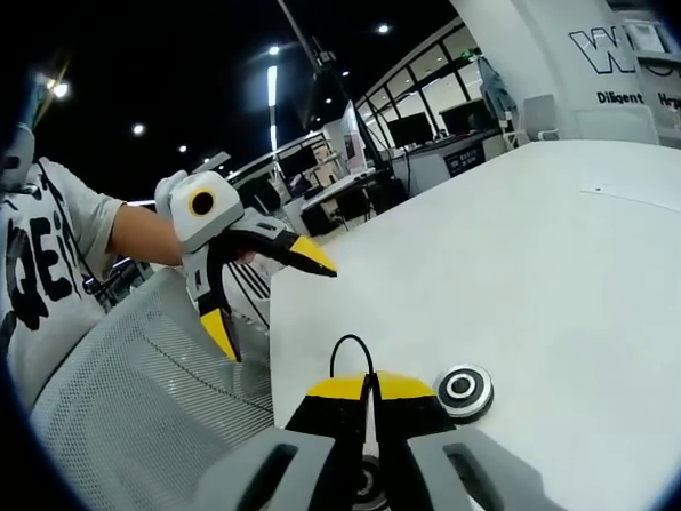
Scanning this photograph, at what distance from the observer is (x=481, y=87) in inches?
62.36

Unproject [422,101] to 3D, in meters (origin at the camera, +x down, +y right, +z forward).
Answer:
(-2.626, 1.320, 3.309)

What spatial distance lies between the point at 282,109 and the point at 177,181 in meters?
4.241

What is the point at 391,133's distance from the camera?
2342 millimetres

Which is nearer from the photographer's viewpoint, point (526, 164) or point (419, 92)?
point (526, 164)

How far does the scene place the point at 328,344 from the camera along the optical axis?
26.3 centimetres

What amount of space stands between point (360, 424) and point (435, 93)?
13.700 ft

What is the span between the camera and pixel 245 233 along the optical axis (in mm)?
231

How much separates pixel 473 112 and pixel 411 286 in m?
2.873

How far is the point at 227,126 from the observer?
331.1 cm

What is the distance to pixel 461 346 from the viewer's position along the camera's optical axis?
0.174 meters

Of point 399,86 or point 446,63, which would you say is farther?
point 399,86

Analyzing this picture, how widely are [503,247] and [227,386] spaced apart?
1.241 ft

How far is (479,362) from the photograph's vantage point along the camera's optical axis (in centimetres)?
15.0

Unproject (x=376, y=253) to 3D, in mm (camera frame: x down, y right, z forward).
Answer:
(-4, 66, 438)

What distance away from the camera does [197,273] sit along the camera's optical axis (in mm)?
204

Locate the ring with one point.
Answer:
(351,352)
